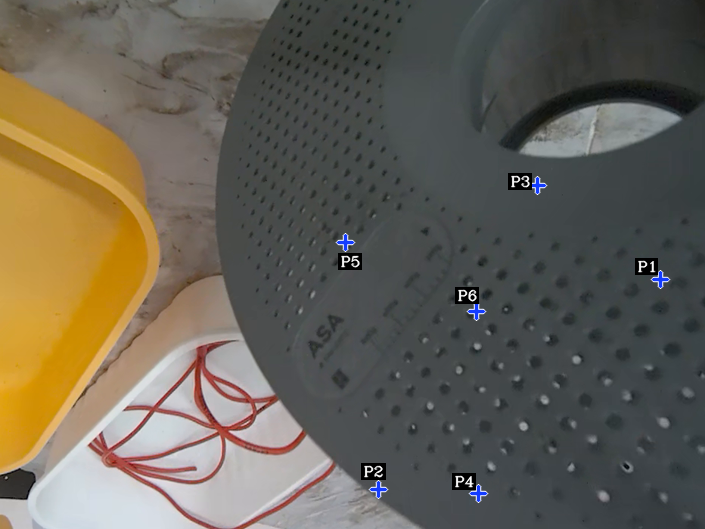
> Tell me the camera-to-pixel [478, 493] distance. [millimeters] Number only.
93
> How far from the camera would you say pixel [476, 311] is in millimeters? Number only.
104
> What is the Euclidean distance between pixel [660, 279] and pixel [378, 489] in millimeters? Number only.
59
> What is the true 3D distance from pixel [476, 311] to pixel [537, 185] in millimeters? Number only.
27
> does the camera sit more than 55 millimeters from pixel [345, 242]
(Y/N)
Y
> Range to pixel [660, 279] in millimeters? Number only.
93
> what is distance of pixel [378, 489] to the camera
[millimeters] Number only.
100
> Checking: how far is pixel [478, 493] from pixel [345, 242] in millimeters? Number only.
55
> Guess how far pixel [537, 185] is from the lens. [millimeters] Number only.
108
